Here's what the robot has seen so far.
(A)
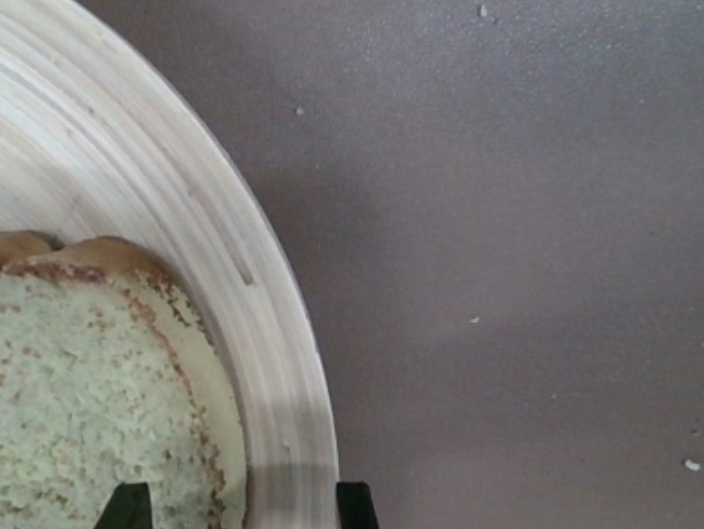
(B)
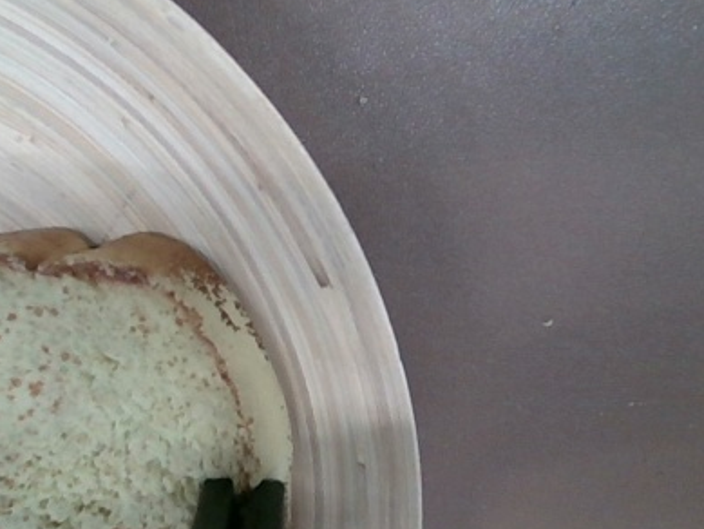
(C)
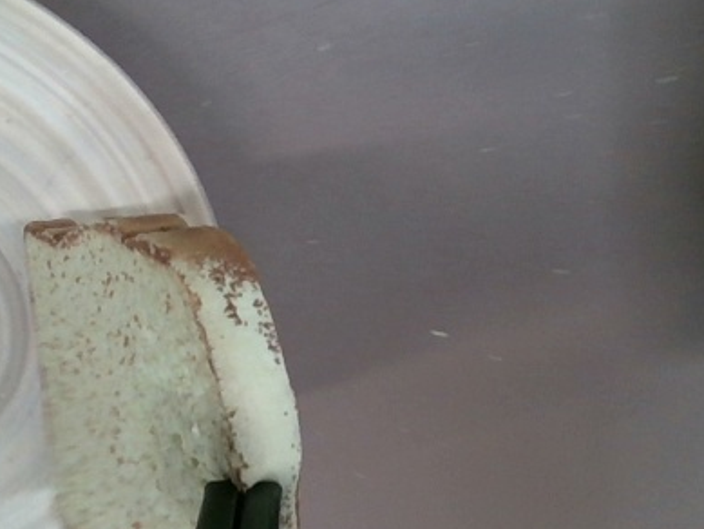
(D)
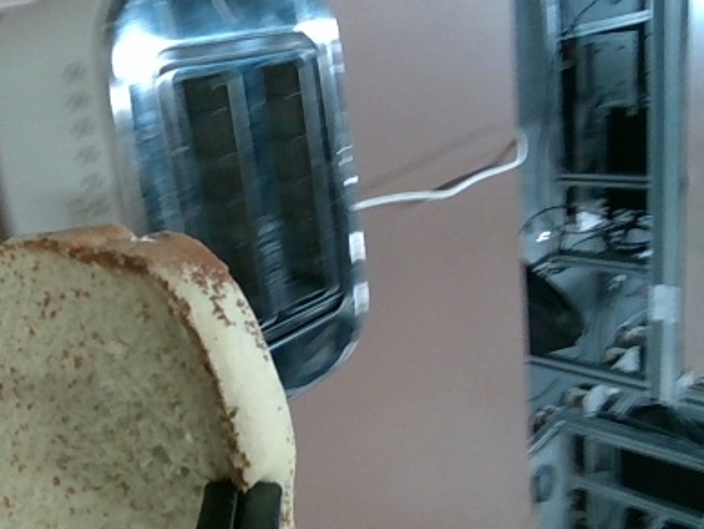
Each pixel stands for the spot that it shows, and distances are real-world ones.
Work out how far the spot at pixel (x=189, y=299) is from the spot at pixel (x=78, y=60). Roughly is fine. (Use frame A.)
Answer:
2 in
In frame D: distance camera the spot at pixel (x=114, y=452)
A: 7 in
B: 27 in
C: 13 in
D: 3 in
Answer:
A
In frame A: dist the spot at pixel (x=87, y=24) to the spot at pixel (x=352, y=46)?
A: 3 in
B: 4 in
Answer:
A
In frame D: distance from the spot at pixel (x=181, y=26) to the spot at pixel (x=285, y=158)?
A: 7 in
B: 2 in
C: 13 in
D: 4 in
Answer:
D
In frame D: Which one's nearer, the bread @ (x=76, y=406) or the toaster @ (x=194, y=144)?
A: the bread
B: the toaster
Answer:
A
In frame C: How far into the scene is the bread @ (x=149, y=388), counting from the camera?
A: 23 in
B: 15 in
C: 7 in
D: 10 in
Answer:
C
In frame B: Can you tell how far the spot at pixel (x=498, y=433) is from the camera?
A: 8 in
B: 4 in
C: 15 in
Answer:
A
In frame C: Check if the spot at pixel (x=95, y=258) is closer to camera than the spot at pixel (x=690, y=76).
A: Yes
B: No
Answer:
A
